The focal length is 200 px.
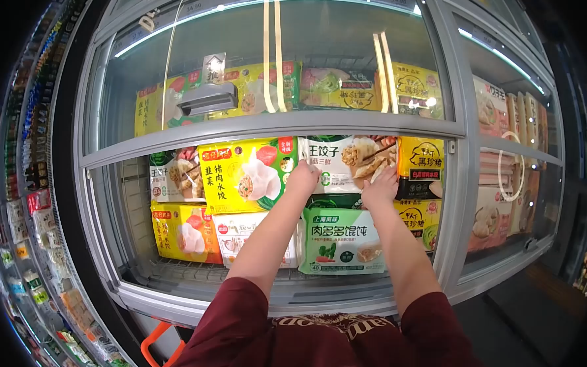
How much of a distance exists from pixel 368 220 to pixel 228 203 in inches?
14.62

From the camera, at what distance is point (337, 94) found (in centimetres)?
59.5

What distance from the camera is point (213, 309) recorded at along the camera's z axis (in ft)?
0.69

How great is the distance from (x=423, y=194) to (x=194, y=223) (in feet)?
2.24

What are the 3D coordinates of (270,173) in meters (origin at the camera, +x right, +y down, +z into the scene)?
(-0.058, -0.026, 0.524)

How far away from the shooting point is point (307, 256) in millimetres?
496

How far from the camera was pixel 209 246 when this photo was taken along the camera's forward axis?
59.9cm

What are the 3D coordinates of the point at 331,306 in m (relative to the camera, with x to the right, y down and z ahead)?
(0.065, 0.209, 0.298)

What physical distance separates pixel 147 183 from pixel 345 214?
690mm

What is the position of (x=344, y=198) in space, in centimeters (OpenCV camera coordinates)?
(13.4, 3.8, 53.0)

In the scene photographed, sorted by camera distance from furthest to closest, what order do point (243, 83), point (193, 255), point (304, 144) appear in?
point (193, 255)
point (243, 83)
point (304, 144)

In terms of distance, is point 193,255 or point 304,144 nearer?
point 304,144

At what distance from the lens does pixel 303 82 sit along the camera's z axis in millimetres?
583

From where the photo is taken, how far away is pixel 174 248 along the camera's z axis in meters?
0.60

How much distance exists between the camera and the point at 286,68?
52.4 centimetres

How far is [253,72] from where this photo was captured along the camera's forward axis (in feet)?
1.73

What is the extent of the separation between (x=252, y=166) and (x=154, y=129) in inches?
13.44

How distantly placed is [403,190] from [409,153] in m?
0.09

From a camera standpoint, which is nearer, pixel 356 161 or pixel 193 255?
pixel 356 161

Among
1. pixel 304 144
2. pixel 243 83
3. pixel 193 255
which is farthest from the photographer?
pixel 193 255

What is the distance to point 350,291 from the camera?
504mm

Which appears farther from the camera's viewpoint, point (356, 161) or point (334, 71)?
point (334, 71)

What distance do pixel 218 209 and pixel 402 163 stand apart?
0.51 metres
